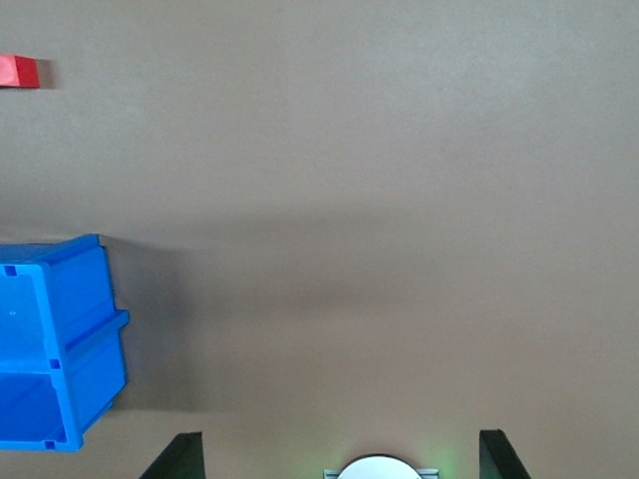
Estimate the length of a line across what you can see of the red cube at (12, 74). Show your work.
Real size ≈ 3.8 cm
Opposite edges: (12, 55), (12, 87)
Apparent size = 87 − 55 = 32 px
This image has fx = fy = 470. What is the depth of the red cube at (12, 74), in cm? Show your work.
Distance = focal length × real size / apparent size = 470 × 3.8 / 32 = 55.8 cm
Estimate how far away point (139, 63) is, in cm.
59.2
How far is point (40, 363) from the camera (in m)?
0.717
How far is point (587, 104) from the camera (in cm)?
57.6
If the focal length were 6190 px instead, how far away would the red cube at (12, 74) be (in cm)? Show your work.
Distance = focal length × real size / apparent size = 6190 × 3.8 / 32 = 735.1 cm
